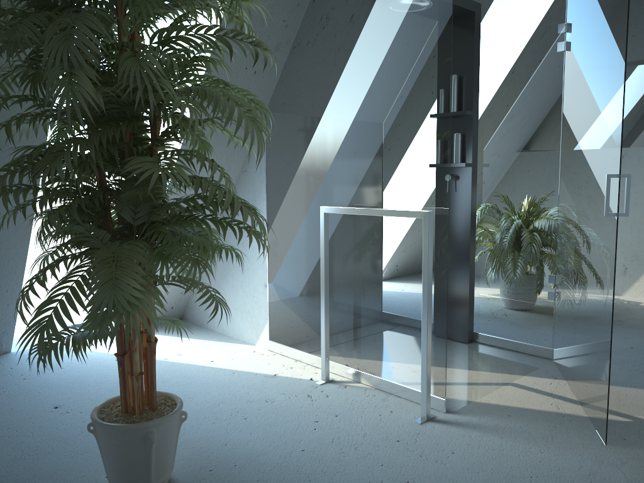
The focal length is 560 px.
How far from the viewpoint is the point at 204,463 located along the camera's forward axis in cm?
196

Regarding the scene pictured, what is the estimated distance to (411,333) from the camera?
2.46 m

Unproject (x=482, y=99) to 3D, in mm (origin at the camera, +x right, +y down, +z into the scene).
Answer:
(926, -821, 3228)

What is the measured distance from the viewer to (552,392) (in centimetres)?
259

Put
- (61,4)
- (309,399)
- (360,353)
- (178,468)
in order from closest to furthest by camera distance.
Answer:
(61,4) → (178,468) → (309,399) → (360,353)

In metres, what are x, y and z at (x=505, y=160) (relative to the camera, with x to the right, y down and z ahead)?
(1.04, -0.46, 3.15)

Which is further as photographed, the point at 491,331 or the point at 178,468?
the point at 491,331

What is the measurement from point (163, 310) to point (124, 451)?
216 centimetres

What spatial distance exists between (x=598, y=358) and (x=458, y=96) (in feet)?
5.67

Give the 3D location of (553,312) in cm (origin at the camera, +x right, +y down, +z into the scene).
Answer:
(125, 38, 302)

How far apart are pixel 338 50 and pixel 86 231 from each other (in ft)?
5.20

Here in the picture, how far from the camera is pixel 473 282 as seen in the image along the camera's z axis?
335cm

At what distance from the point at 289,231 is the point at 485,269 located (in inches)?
47.1

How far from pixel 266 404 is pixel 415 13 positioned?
70.4 inches

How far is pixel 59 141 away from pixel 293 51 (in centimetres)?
149

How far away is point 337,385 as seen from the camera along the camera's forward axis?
106 inches

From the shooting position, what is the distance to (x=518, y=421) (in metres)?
2.28

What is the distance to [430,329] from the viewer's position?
2253 mm

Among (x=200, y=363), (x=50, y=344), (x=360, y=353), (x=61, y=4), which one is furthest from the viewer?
(x=200, y=363)

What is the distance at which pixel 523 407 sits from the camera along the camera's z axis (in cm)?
241

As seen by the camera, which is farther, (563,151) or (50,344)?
(563,151)

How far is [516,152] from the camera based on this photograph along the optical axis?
10.2ft

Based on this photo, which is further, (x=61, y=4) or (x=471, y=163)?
(x=471, y=163)
